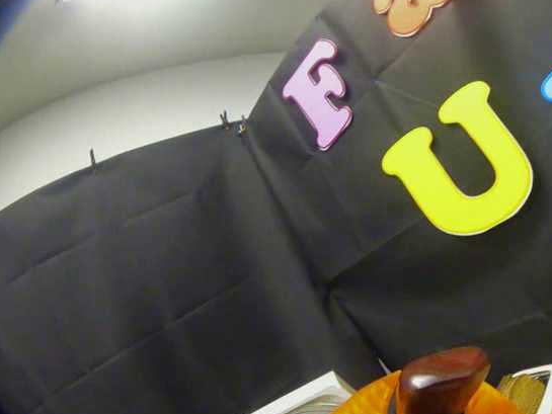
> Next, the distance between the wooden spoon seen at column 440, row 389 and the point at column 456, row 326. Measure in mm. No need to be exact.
734 mm
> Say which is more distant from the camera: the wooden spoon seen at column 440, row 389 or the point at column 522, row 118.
the point at column 522, row 118
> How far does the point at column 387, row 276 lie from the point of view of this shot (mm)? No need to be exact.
783 mm
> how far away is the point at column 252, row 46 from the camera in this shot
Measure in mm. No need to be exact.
2060 mm
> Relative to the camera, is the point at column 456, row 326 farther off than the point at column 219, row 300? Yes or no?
no
